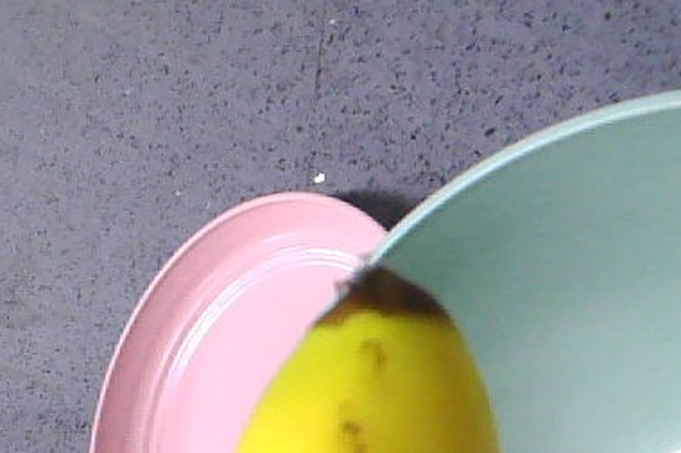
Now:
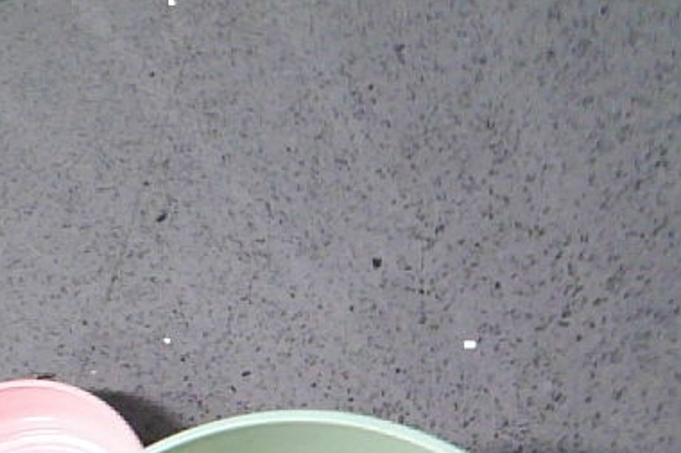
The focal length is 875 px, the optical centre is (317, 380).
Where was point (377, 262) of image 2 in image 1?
out of view
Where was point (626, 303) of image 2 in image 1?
out of view
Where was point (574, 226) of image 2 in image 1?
out of view
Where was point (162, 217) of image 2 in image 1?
out of view
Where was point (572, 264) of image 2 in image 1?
out of view
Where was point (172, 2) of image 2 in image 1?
out of view
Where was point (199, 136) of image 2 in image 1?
out of view
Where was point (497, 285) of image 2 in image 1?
out of view
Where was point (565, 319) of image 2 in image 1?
out of view
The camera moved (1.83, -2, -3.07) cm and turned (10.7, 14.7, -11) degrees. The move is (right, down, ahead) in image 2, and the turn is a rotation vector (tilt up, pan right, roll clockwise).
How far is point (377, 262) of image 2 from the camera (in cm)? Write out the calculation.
Match in image 1: out of view, so can't triangulate
Estimated depth: about 36.0 cm
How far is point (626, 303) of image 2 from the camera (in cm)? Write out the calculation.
Match in image 1: out of view, so can't triangulate
Estimated depth: about 30.2 cm
